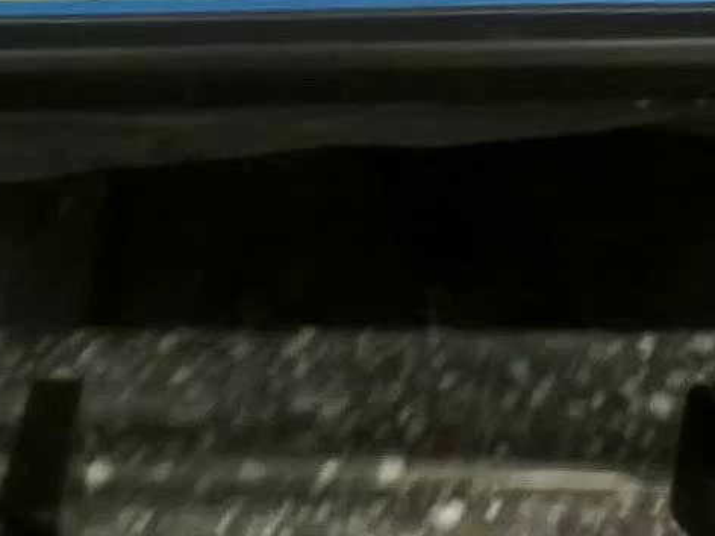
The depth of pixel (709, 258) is 16.8 inches.
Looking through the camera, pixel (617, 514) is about 7.2 inches away.
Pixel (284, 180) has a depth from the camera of 16.8 inches.
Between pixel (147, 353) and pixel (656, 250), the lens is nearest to pixel (147, 353).
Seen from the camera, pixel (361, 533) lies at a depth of 7.2 inches.
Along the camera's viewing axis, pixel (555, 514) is 7.1 inches out.
